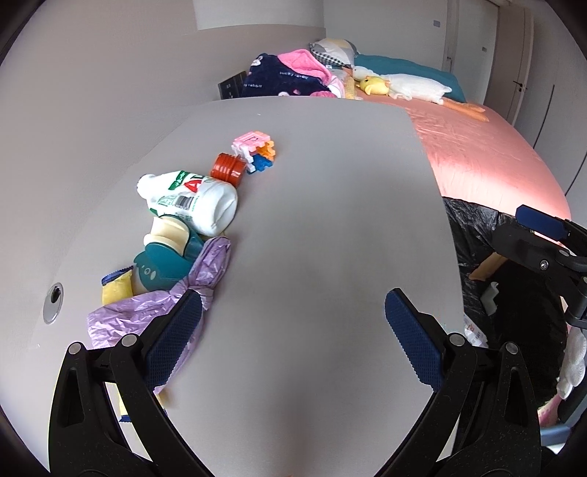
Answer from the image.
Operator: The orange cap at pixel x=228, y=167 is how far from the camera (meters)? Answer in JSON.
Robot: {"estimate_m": 0.226}
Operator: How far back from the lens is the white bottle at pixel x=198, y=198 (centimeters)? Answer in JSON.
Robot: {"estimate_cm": 19.1}
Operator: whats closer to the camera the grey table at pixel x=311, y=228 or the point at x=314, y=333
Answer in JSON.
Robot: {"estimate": "point at x=314, y=333"}
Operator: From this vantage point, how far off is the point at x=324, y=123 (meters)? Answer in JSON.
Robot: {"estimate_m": 0.355}
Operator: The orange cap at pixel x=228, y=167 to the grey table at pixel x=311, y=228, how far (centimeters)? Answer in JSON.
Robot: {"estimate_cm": 10.8}
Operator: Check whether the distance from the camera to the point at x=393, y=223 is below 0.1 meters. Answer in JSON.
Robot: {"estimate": false}
